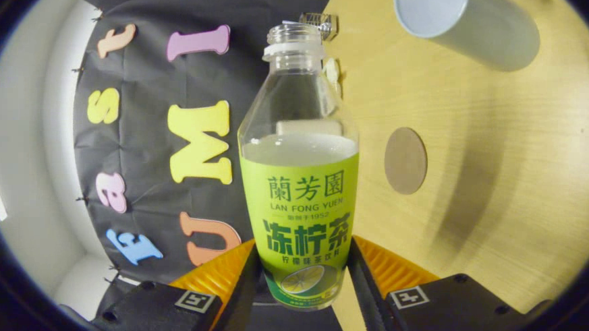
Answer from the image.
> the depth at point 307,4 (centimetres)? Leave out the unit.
61.7
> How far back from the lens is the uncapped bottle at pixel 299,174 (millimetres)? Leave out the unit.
92
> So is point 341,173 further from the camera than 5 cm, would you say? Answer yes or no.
yes
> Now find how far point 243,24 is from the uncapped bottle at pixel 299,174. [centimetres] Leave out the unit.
84.0
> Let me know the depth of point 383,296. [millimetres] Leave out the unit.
74
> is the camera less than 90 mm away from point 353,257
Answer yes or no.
no
